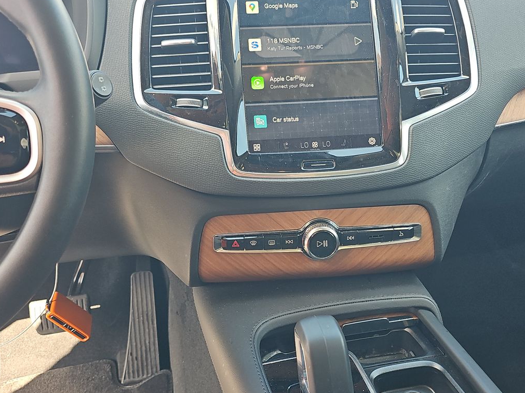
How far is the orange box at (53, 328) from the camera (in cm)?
96.8
